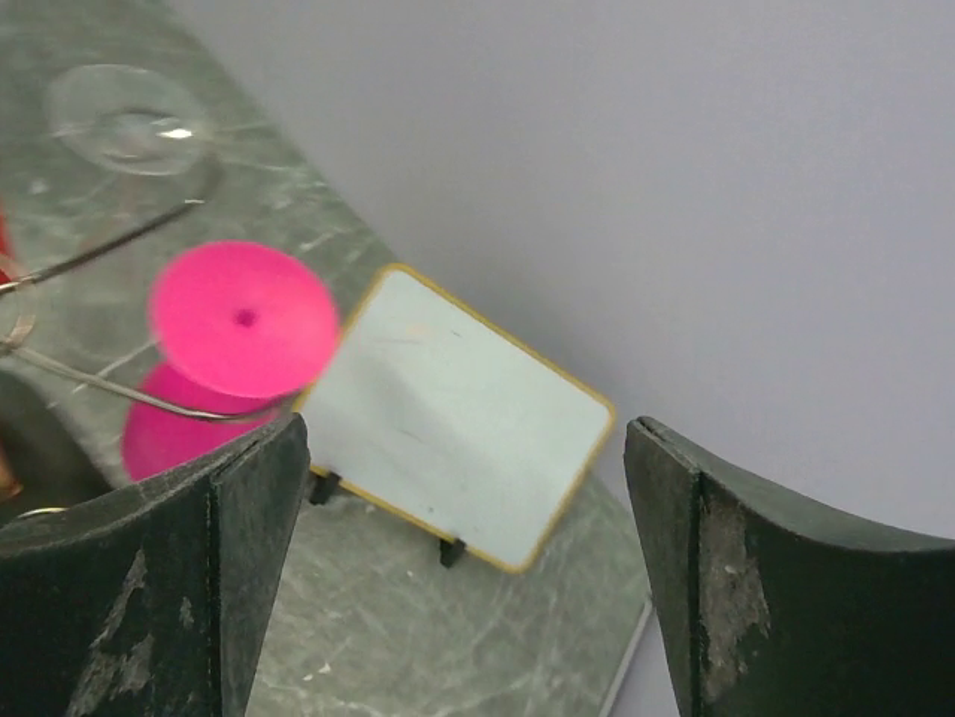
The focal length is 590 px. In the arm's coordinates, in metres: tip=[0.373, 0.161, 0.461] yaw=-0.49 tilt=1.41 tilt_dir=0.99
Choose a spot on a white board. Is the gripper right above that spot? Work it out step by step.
White board: at (439, 418)
Going straight down, the gripper lands at: (212, 598)
Error right in the image: about 0.165 m
Error up in the image: about 0.171 m
Image right, in the arm's axes = (cos(yaw), sin(yaw)) = (cos(-0.49), sin(-0.49)) = (0.882, -0.471)
Image up, in the arm's axes = (-sin(yaw), cos(yaw)) = (0.471, 0.882)
Move = error right * image right + error up * image up = 0.165 * (0.882, -0.471) + 0.171 * (0.471, 0.882) = (0.226, 0.073) m
Target = tip + move = (0.373, 0.161) + (0.226, 0.073) = (0.599, 0.234) m
Length of the move = sqrt(0.226^2 + 0.073^2) = 0.237 m
Lined up (within 0.02 m)? 0.237 >= 0.02, so no
